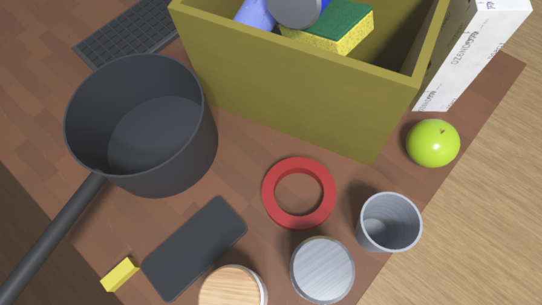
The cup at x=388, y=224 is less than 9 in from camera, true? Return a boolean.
False

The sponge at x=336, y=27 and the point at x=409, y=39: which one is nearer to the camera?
The sponge at x=336, y=27.

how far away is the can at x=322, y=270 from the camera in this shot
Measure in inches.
14.6 in.

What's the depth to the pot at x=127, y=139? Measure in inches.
22.5 in.

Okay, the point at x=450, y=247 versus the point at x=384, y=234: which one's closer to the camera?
The point at x=384, y=234.

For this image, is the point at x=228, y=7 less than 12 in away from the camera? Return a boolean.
False

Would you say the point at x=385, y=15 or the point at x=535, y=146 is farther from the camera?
The point at x=535, y=146.

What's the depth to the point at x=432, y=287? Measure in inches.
45.5 in.

